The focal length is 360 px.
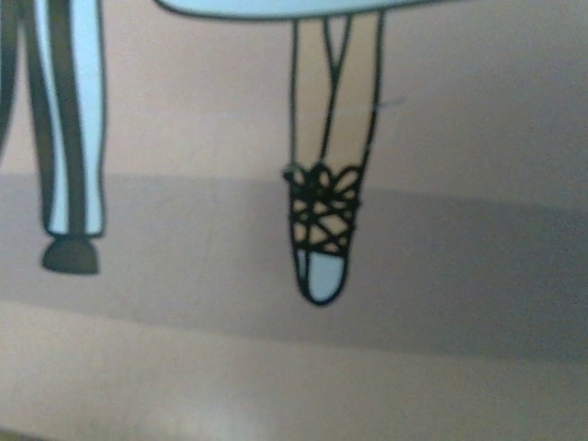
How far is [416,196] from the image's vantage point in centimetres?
11.2

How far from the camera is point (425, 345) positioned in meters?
0.115
